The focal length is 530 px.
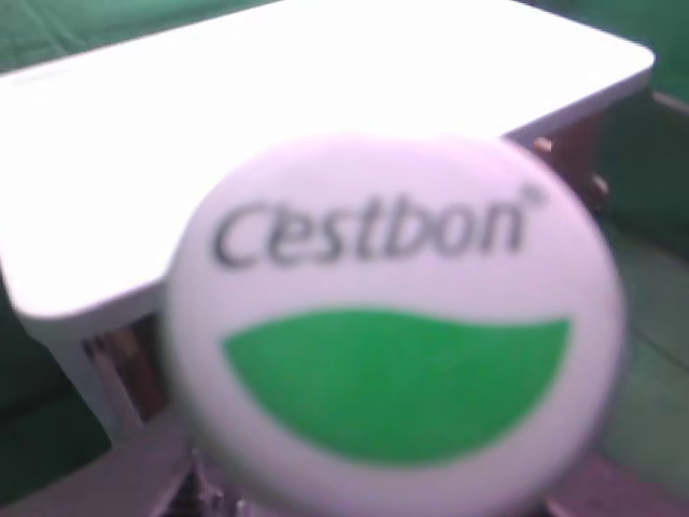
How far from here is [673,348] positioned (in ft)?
1.428

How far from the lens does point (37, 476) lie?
40.2cm

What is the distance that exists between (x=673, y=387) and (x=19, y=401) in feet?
1.732

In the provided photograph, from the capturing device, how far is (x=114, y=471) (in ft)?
0.229

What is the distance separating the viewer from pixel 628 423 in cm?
38.6

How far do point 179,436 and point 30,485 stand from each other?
0.412 meters

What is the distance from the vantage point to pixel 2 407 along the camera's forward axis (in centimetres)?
44.5

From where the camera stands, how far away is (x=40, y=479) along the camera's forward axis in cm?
40.0

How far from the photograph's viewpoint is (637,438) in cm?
37.7

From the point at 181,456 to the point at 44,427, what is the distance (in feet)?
1.451

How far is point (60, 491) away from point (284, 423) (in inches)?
1.27

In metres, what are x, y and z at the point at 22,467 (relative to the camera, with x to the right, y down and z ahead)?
(-0.251, 0.173, 0.410)

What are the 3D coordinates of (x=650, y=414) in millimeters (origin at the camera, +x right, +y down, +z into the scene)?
(222, 125, 391)

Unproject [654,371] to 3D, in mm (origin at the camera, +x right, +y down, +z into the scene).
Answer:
(241, 100, 420)

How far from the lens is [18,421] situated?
44.0cm

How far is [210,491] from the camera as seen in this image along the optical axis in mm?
68
